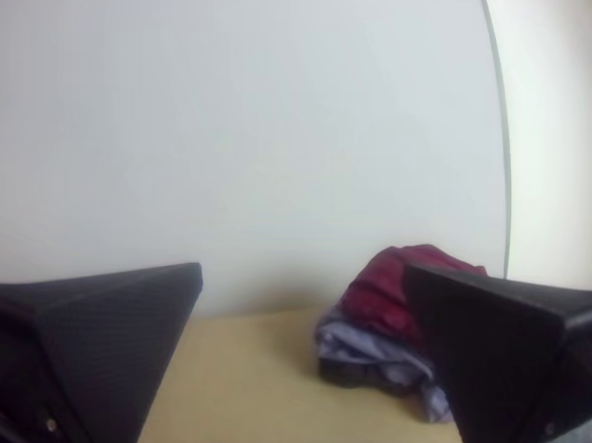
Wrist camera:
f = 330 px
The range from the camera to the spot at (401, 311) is 34.7cm.
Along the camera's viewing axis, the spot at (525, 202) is 70.7cm out.
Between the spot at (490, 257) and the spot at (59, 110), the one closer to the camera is the spot at (59, 110).
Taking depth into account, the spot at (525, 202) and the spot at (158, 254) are 91.1cm apart.
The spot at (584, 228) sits 74.3cm from the camera.
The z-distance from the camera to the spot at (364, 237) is 69.4cm.
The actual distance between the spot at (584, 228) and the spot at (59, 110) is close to 151.8cm.
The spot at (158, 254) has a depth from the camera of 66.9cm.
